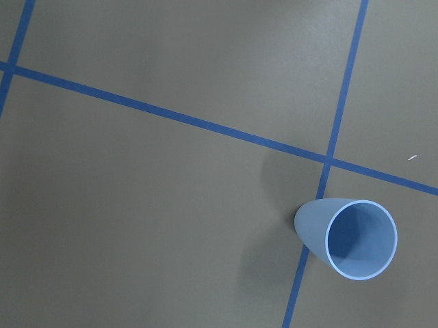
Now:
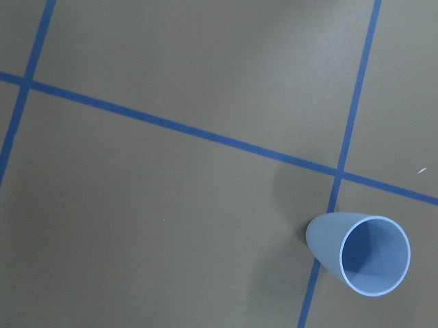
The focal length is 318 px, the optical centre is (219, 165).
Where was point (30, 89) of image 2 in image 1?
[14, 75]
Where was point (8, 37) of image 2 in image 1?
out of view
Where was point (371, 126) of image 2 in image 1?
[360, 113]
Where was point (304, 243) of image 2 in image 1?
[293, 229]
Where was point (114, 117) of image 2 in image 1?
[101, 103]
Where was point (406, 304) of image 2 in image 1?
[394, 290]
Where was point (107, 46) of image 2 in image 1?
[94, 31]
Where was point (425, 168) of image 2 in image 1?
[415, 155]
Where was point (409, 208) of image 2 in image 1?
[398, 195]
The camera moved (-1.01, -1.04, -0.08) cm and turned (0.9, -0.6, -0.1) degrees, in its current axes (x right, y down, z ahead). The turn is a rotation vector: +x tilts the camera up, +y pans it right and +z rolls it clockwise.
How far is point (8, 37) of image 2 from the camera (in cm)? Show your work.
Match in image 1: out of view, so can't triangulate
Depth ≈ 36.3 cm
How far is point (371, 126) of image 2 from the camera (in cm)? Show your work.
Match in image 1: (360, 113)
Lens distortion: small
Without the rotation = (360, 113) rotated by (-0.9, 0.6, 0.1) degrees = (364, 118)
Parallax in y = 118 − 126 = -8 px, too small to triangulate
Depth ≈ 43.3 cm
